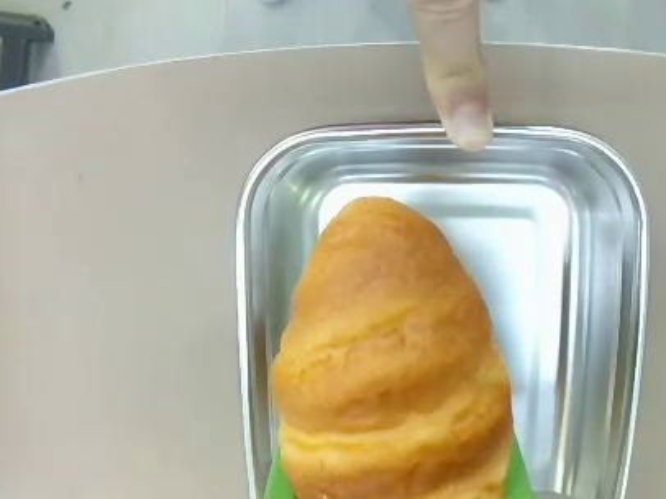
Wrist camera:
Input: Which is closer to the camera if you compare the golden-brown bread seen at (392, 422) and the steel container seen at (588, 371)?
Output: the golden-brown bread
Input: What's the distance from my viewpoint to pixel (40, 164)? No need to be exact. Say it as you would aloud.
Output: ten inches
Input: Where along the depth axis is pixel (292, 186), counting from the camera? No need to be exact. Say it as you would aloud.
Output: eight inches
Input: Could you check if pixel (533, 61) is closer to the camera than 20 inches?
Output: yes
Input: Distance to pixel (353, 158) exceeds distance to pixel (479, 355) by how much? No need to be exact. Say it as you would aloud.
Output: four inches
Input: Let me know the depth of pixel (171, 30). No need to be exact. Say it as you would aloud.
Output: forty-seven inches
